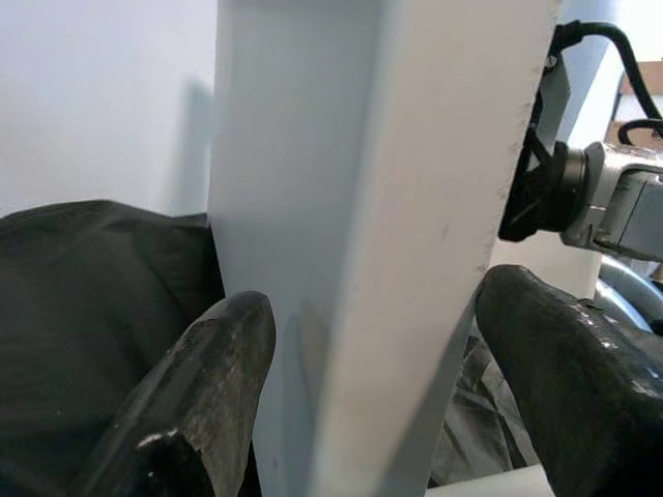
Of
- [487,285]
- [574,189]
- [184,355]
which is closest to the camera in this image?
[184,355]

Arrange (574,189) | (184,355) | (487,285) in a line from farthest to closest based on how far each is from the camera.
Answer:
(574,189) > (487,285) > (184,355)

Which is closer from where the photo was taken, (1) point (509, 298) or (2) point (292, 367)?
(1) point (509, 298)

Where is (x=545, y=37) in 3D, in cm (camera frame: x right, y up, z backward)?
(4.0, 4.0, -7.9)

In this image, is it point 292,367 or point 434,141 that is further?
point 292,367

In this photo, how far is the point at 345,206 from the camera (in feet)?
0.285

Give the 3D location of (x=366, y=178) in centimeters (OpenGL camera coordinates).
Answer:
(0.6, 1.3, -8.1)

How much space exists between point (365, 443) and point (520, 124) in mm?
80

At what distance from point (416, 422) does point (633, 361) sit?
2.20 inches

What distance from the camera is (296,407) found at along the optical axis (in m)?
0.115

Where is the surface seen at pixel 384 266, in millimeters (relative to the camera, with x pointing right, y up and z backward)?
(10, -4, -88)

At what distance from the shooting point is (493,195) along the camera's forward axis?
0.088 meters

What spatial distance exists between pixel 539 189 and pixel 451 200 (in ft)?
0.529

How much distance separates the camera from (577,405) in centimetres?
6.5

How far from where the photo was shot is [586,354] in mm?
65

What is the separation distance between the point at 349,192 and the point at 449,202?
0.020 m

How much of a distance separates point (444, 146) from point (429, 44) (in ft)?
0.061

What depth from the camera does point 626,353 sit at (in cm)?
6.2

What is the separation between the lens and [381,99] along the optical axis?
76 mm

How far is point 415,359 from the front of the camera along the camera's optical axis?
9.8 cm

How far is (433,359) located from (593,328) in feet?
0.127

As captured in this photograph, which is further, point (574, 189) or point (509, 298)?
point (574, 189)

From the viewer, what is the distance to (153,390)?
0.201 ft
